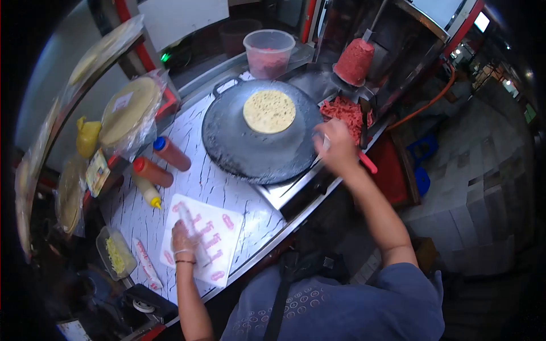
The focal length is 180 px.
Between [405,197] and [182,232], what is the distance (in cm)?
97.9

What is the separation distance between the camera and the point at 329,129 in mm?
368

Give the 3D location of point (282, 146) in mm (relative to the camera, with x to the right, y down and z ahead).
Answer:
(6, -80, 456)

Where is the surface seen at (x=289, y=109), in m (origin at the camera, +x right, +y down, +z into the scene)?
(0.030, -0.198, 0.488)

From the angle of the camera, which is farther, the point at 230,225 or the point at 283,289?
the point at 230,225

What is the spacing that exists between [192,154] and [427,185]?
2.075m

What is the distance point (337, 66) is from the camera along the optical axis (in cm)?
51.1

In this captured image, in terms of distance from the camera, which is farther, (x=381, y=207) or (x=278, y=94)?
(x=278, y=94)

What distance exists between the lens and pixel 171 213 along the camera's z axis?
1.705ft

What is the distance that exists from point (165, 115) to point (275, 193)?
1.954 feet

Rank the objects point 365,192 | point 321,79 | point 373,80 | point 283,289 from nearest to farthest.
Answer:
point 283,289, point 365,192, point 373,80, point 321,79

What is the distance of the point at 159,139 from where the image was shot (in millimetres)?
396

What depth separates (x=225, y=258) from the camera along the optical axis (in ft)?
1.625

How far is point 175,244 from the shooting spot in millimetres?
416

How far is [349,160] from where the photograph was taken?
0.361 m

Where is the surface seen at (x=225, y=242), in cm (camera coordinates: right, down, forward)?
(-17.5, 21.0, 51.3)

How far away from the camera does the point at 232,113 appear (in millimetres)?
472

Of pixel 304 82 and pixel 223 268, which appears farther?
pixel 304 82

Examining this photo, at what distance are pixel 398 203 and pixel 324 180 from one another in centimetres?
56.7

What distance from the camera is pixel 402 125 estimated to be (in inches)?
73.33

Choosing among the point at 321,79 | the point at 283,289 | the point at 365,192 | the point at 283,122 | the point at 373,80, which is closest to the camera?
the point at 283,289

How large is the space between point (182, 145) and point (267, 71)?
453mm

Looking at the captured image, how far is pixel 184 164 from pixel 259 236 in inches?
13.69
